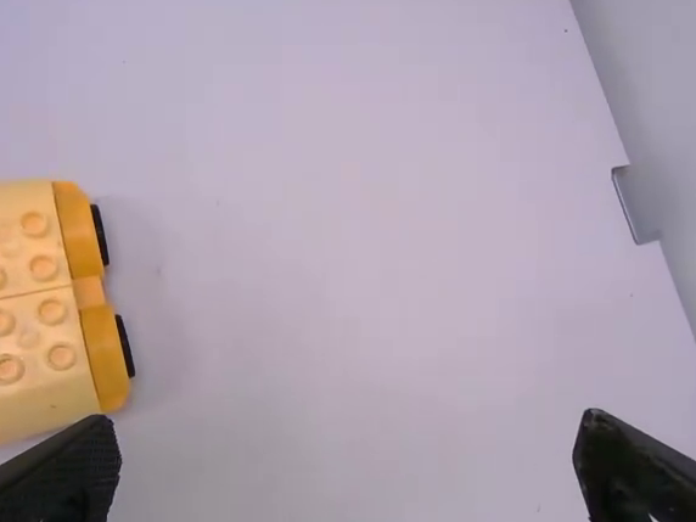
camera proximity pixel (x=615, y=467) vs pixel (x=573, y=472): pixel (x=615, y=467)
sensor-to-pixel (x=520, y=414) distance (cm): 28.6
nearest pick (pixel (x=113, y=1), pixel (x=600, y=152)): pixel (x=113, y=1)
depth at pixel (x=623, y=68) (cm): 41.3
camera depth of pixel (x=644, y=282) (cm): 36.9
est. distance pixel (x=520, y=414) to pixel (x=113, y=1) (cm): 31.9
